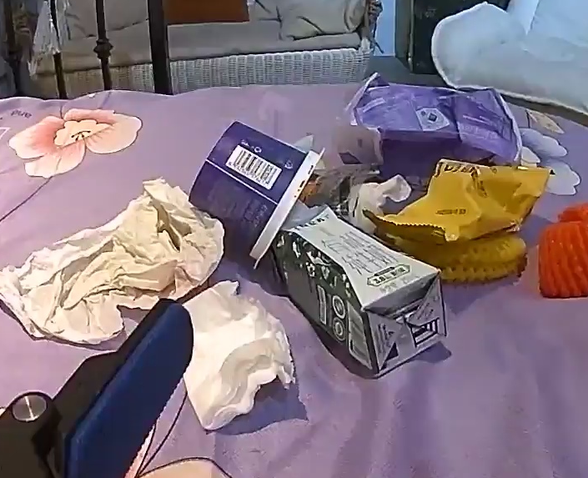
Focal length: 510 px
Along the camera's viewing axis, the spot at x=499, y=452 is 0.20m out.
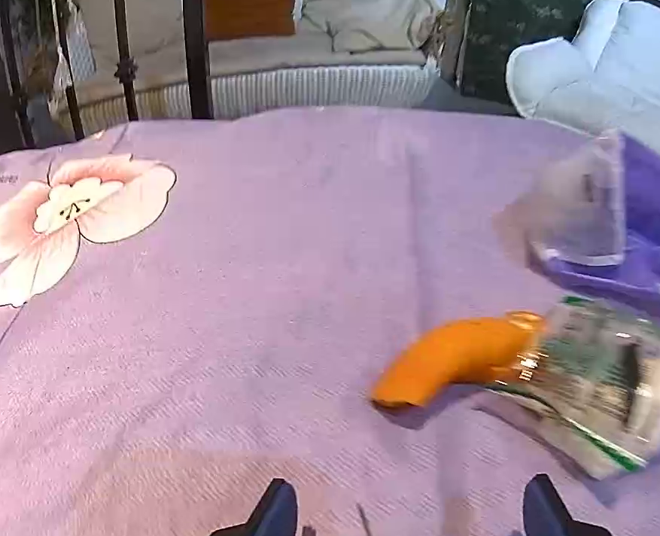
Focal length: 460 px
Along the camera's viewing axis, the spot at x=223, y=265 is 0.22m out.
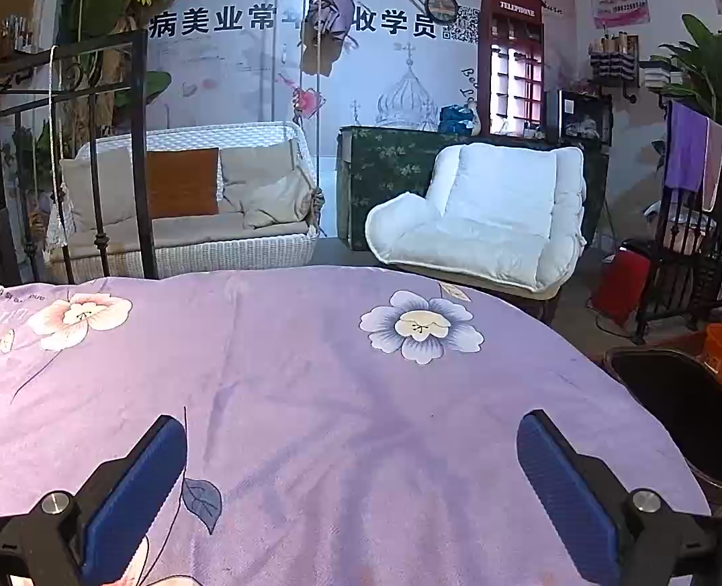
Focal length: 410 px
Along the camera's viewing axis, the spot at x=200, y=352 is 0.41m out.
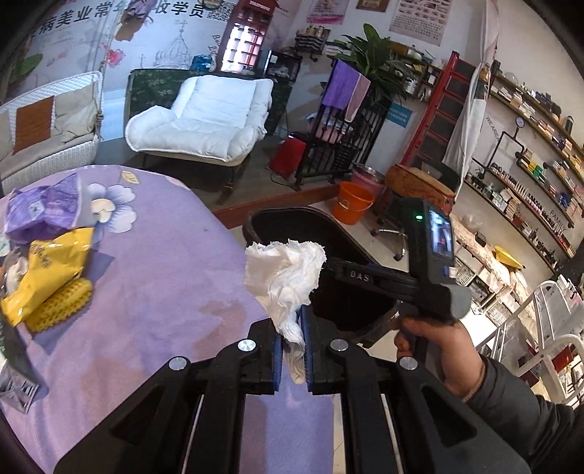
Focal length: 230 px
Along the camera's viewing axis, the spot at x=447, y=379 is 0.14m out.
